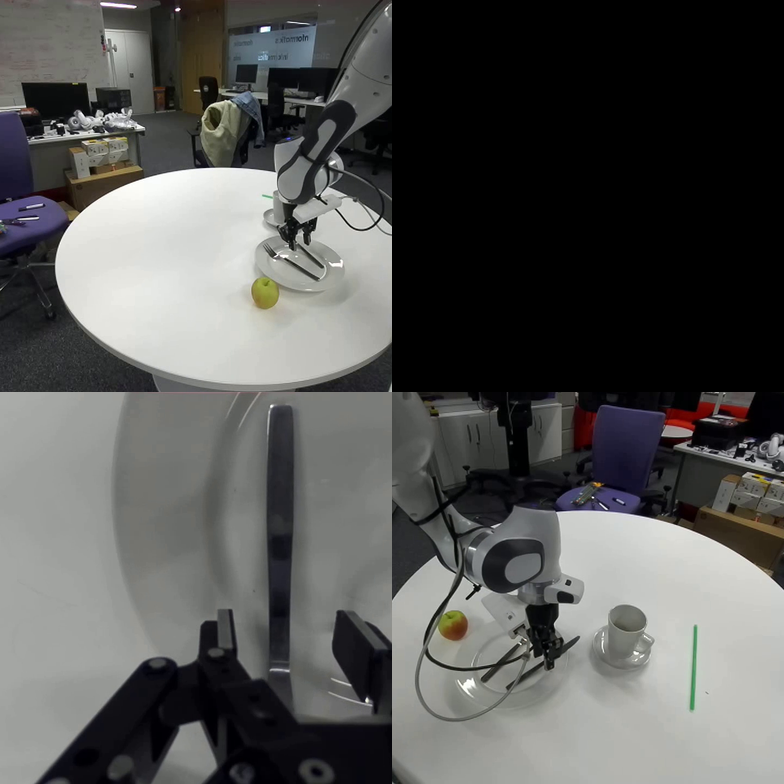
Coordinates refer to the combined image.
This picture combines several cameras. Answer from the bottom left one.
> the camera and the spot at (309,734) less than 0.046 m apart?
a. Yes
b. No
b
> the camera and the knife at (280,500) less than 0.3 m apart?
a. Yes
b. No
a
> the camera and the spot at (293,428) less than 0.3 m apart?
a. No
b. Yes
b
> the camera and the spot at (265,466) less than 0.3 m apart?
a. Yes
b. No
a
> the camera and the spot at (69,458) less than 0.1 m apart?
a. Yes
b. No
b
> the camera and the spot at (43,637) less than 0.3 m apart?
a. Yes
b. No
a
